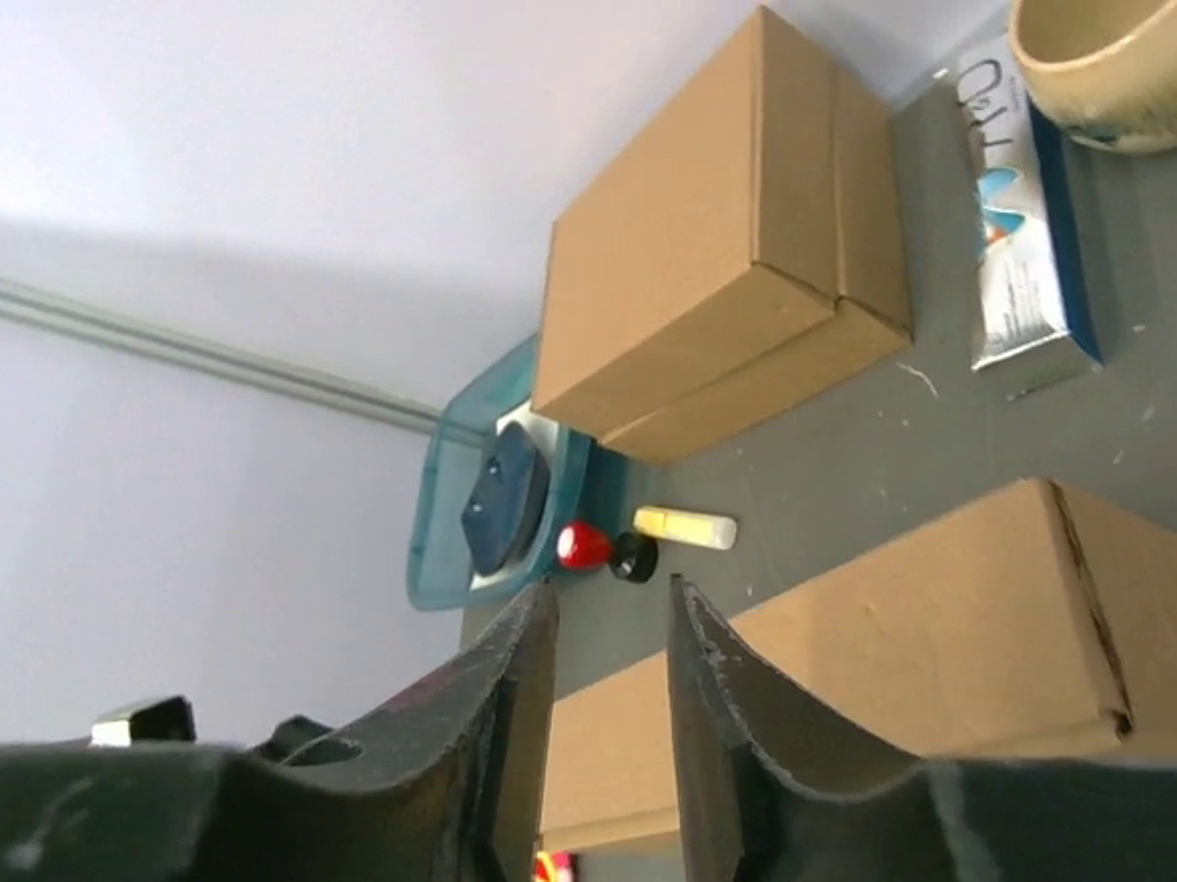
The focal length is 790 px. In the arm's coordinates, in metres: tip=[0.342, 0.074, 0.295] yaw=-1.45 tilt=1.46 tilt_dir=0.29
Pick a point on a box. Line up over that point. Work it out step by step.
Box: pixel (736, 231)
Where the gripper would land: (904, 666)
Offset right in the picture ≈ -0.106 m
Offset up in the picture ≈ 0.279 m
Picture right, in the arm's axes = (cos(yaw), sin(yaw)) = (cos(-1.45), sin(-1.45)) = (0.121, -0.993)
Picture up, in the arm's axes = (-sin(yaw), cos(yaw)) = (0.993, 0.121)
Move = offset right · picture right + offset up · picture up = -0.106 · (0.121, -0.993) + 0.279 · (0.993, 0.121) = (0.264, 0.139) m
Target = tip + move = (0.342, 0.074) + (0.264, 0.139) = (0.606, 0.213) m
Distance to move = √(0.264² + 0.139²) = 0.298 m
Already lined up (within 0.02 m)? 0.298 ≥ 0.02, so no
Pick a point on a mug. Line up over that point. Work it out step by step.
Mug: pixel (1133, 75)
Where the gripper would land: (904, 666)
Offset right in the picture ≈ 0.073 m
Offset up in the picture ≈ 0.240 m
Picture right, in the arm's axes = (cos(yaw), sin(yaw)) = (cos(-1.45), sin(-1.45)) = (0.121, -0.993)
Picture up, in the arm's axes = (-sin(yaw), cos(yaw)) = (0.993, 0.121)
Move = offset right · picture right + offset up · picture up = 0.073 · (0.121, -0.993) + 0.240 · (0.993, 0.121) = (0.247, -0.043) m
Target = tip + move = (0.342, 0.074) + (0.247, -0.043) = (0.589, 0.031) m
Distance to move = √(0.247² + (-0.043)²) = 0.251 m
Already lined up (within 0.02 m)? 0.251 ≥ 0.02, so no
